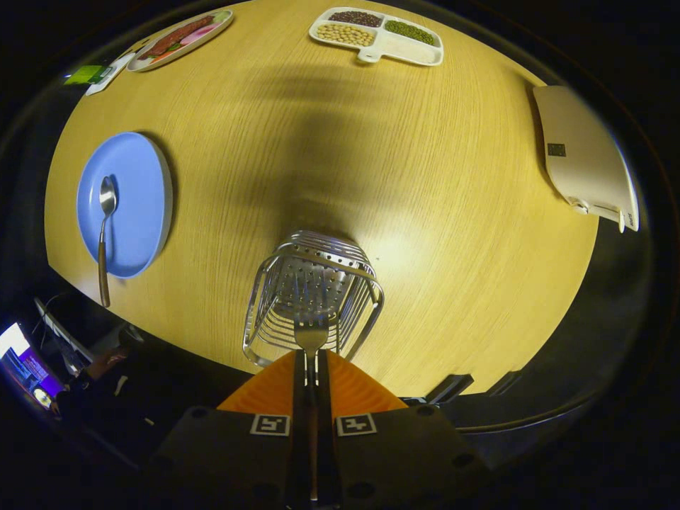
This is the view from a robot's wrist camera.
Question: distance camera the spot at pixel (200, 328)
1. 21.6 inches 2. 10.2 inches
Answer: 2

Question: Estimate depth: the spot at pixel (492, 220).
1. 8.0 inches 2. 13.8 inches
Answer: 1

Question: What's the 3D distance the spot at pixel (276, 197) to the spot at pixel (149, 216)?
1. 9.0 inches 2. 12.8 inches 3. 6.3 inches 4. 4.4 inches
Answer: 3

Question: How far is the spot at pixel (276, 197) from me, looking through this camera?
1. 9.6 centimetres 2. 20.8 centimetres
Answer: 2

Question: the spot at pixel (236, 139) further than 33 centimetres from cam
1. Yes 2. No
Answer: 2

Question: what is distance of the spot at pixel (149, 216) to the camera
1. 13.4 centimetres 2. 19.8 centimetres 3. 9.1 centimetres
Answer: 2

